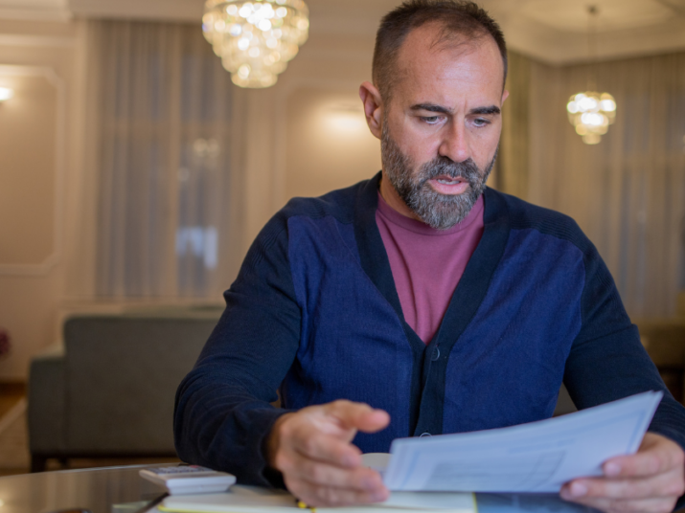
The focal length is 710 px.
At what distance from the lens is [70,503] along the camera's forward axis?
942mm

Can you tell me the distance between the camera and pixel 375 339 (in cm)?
110

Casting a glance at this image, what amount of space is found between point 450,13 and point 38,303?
5545 mm

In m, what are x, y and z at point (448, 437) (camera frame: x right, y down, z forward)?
(0.09, 0.15, 0.59)

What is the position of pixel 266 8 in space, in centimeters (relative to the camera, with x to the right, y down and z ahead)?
(-39, -127, 361)

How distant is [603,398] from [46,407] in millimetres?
2562

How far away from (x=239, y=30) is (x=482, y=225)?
9.10 ft

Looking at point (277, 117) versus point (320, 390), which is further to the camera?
point (277, 117)

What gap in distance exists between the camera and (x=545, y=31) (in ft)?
21.2

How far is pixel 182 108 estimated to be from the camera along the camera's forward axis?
19.7ft

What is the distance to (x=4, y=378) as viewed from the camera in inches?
229

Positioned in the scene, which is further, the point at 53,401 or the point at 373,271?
the point at 53,401

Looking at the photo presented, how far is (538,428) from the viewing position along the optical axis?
60cm

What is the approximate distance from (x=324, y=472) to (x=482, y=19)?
0.84 meters

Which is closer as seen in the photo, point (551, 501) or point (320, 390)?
point (551, 501)

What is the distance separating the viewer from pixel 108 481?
107 centimetres

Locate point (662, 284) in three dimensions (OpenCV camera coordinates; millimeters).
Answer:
(2922, 258, 6396)

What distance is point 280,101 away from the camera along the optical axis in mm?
6068

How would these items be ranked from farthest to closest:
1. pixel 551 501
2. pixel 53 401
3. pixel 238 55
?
pixel 238 55 → pixel 53 401 → pixel 551 501

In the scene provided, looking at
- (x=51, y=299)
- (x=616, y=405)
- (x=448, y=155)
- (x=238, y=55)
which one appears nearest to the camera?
(x=616, y=405)

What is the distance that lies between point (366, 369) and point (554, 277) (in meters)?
0.34

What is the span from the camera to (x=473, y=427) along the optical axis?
109 cm

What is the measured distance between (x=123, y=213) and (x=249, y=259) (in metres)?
5.03
